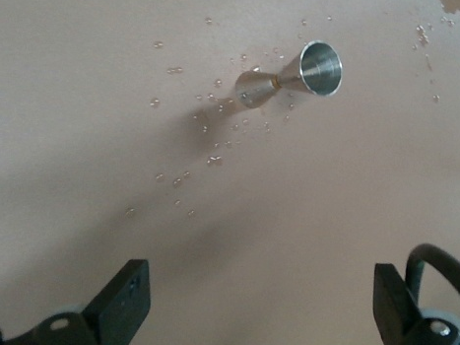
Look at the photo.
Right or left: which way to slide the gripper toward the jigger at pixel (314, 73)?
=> right
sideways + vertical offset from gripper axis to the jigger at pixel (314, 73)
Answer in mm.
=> right: 36 mm; up: 104 mm
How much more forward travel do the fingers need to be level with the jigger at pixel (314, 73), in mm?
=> 194 mm
